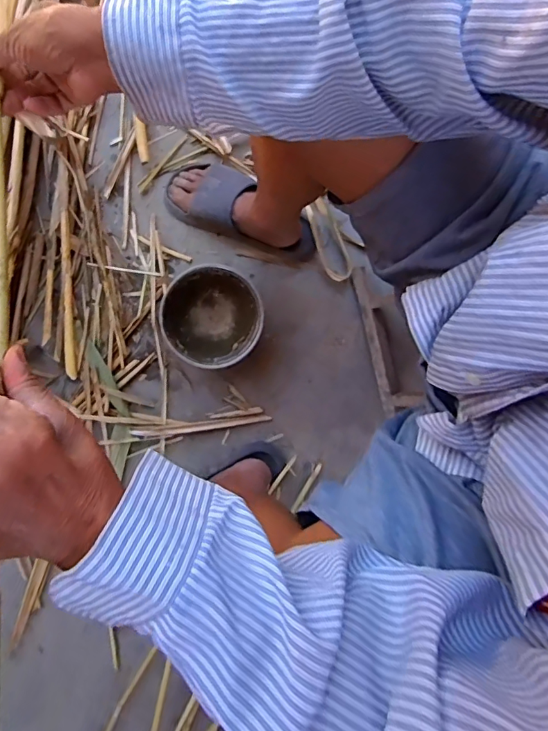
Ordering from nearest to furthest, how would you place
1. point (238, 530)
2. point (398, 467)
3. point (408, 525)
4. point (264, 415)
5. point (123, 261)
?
point (238, 530)
point (408, 525)
point (398, 467)
point (123, 261)
point (264, 415)

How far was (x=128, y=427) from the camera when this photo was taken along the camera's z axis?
79.0 centimetres

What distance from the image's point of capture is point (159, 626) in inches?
11.64

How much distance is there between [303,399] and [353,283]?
0.727 feet

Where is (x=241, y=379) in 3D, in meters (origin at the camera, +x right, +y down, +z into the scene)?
(-0.061, 0.016, 0.830)

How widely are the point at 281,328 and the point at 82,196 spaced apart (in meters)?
0.405

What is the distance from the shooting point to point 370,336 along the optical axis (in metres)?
0.848

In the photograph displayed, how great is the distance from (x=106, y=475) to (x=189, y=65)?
0.280m

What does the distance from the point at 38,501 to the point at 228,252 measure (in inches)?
23.96

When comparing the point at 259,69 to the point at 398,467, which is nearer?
the point at 259,69

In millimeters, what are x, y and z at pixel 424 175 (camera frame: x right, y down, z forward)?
(125, -162, 396)

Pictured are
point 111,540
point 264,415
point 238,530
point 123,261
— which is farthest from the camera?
point 264,415

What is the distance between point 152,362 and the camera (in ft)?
2.633

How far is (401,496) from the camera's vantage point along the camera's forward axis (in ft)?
1.574

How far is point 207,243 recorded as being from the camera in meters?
0.795

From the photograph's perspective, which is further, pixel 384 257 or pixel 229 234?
pixel 229 234

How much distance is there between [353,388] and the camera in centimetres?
84.5

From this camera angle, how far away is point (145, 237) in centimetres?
77.6

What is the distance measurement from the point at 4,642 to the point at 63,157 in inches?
31.65

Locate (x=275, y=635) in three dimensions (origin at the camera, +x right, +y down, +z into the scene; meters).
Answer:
(-0.003, 0.151, 0.313)

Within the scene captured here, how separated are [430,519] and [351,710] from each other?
0.593ft

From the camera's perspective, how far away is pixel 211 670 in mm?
302
